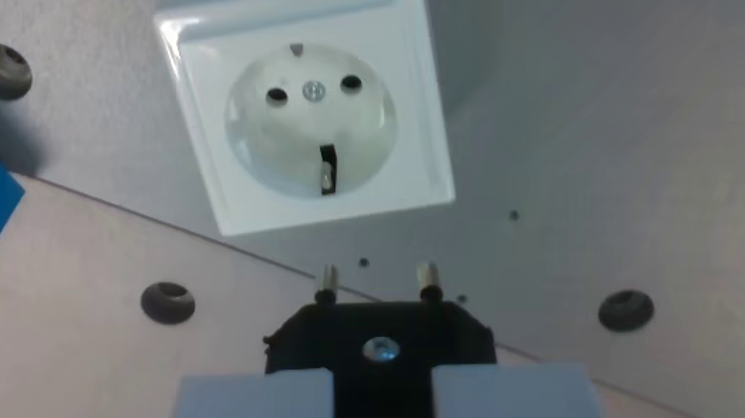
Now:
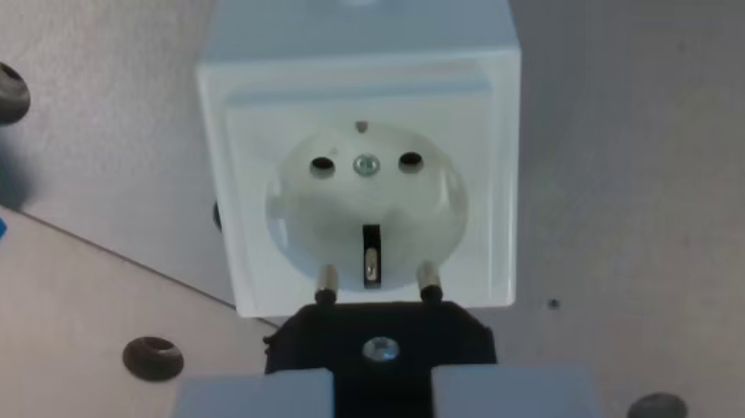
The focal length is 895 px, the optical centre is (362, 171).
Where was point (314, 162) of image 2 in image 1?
[270, 94]
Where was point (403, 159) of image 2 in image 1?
[344, 83]
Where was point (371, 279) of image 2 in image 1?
[327, 188]
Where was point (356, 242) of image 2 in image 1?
[313, 160]
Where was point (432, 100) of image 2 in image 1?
[350, 19]
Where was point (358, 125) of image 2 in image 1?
[293, 48]
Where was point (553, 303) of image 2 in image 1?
[513, 216]
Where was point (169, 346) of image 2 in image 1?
[183, 291]
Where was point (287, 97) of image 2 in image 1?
[229, 31]
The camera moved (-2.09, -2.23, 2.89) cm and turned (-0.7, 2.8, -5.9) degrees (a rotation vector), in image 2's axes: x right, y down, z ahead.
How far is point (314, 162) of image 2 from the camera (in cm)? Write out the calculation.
In image 1: (270, 94)
Lens distortion: small
Without the rotation = (270, 94) rotated by (0.7, -2.8, 5.9) degrees = (235, 71)
Parallax in y = 71 - 162 = -91 px
Pixels from centre = 71 - 171 = -100 px
Depth = (focal length · move down - pixels from centre · move ahead) / parallax = (895 · (-2.23) - (-100) · 2.89) / (-91) = (-1995.85 - (-289)) / (-91) = -1706.85 / (-91) = 18.8 cm
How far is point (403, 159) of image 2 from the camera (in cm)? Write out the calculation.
In image 1: (344, 83)
Lens distortion: small
Without the rotation = (344, 83) rotated by (0.7, -2.8, 5.9) degrees = (310, 68)
Parallax in x = 310 - 403 = -93 px
Pixels from centre = 310 - 362 = -52 px
Depth = (focal length · move right - pixels from centre · move ahead) / parallax = (895 · (-2.09) - (-52) · 2.89) / (-93) = (-1870.55 - (-150.28)) / (-93) = -1720.27 / (-93) = 18.5 cm
